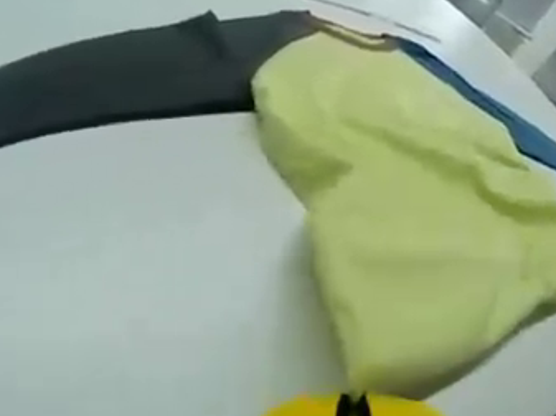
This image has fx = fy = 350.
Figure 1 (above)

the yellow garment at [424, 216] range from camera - 22.2 centimetres
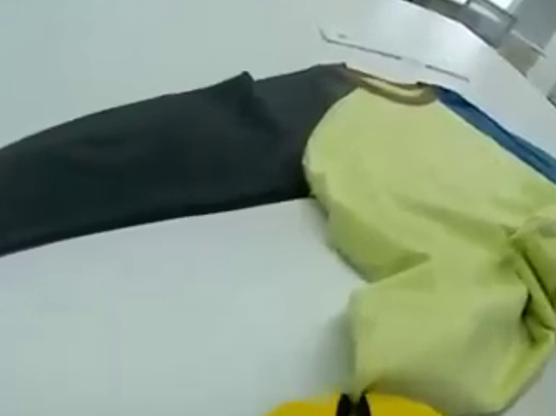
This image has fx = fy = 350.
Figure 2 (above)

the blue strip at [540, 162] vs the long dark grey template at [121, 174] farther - The blue strip
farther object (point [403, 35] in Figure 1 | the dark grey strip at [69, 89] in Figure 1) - Point [403, 35] in Figure 1
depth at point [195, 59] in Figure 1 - 26.7 centimetres
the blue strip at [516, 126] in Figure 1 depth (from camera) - 41.9 centimetres
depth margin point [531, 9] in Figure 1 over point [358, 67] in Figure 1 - 257.3 centimetres
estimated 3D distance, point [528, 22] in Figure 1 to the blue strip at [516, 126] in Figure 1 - 427.9 centimetres
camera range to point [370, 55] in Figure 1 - 36.6 centimetres
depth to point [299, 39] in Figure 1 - 33.7 centimetres
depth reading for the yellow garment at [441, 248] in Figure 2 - 22.3 centimetres
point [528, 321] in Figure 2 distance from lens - 19.0 centimetres
